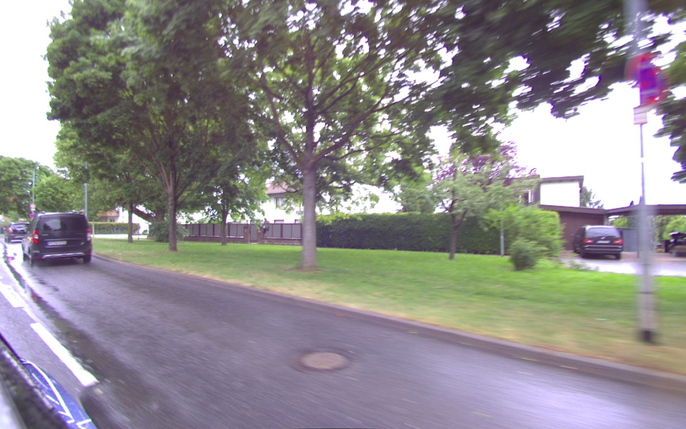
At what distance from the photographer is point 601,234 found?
18.3m

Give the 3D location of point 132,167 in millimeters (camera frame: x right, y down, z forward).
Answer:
(-13211, -2862, 22945)

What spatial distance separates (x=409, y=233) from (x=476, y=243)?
14.1 ft

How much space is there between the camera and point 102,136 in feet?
54.3

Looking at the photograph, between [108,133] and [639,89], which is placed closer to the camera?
[639,89]

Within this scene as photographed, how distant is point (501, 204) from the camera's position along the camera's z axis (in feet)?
50.0

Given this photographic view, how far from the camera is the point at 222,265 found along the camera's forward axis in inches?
441

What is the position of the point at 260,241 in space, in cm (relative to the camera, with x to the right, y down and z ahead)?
(-709, 249, 3280)

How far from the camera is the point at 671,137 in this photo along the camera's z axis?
777 centimetres

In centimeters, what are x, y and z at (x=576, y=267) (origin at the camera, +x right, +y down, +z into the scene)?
(818, 180, 1219)

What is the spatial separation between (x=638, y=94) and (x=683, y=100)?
4.58 m

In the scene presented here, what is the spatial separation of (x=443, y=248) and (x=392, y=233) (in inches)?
141

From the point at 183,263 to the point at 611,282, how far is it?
12138mm

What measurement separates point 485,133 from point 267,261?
8.17m

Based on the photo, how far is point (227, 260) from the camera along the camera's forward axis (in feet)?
44.1

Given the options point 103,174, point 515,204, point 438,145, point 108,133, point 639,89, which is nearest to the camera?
point 639,89

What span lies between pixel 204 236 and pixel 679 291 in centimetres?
3669

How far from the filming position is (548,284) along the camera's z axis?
28.6ft

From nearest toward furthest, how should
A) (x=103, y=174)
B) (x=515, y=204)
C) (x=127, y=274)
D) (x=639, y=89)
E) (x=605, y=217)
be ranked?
1. (x=639, y=89)
2. (x=127, y=274)
3. (x=515, y=204)
4. (x=605, y=217)
5. (x=103, y=174)

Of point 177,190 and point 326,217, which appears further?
point 326,217

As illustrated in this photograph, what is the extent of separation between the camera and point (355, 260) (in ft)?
45.4

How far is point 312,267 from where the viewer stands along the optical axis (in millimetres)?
10214

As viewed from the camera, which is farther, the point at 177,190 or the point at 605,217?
the point at 605,217
